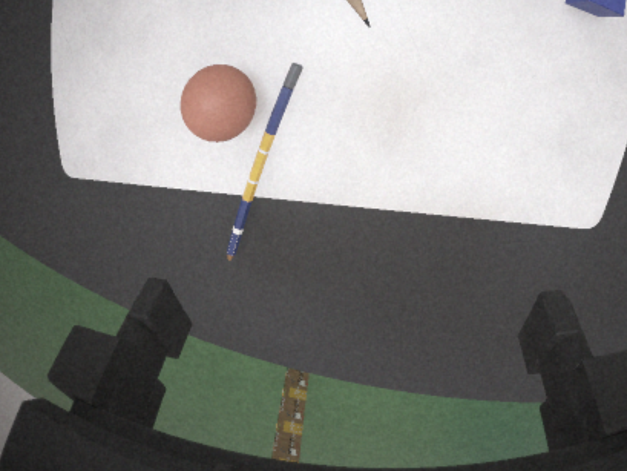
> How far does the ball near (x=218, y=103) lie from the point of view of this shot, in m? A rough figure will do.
0.16
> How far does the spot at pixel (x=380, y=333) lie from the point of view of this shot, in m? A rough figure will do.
0.28
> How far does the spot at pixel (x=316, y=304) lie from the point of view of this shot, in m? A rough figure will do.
0.27
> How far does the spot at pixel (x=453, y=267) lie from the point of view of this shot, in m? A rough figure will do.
0.23
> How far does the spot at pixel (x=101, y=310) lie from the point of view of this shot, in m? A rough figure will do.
1.78
